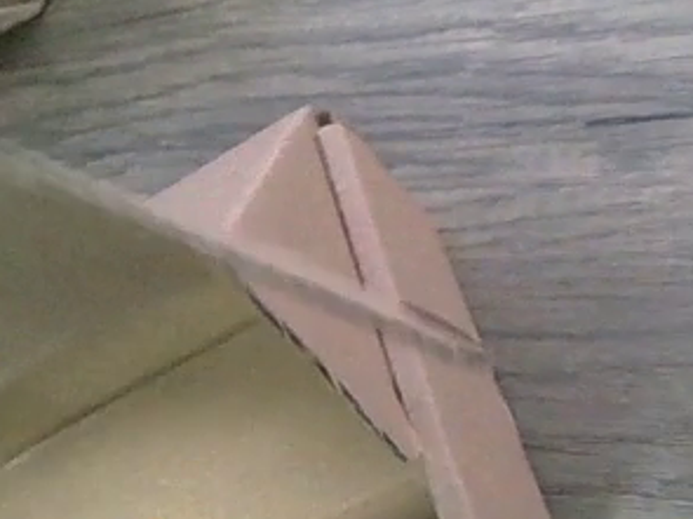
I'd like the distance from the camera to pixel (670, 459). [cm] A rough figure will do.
18
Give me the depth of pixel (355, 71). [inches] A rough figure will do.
10
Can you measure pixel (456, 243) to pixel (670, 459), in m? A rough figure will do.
0.07
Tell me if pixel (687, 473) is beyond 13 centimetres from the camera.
yes
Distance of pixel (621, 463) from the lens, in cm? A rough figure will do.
18
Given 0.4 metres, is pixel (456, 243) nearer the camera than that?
yes
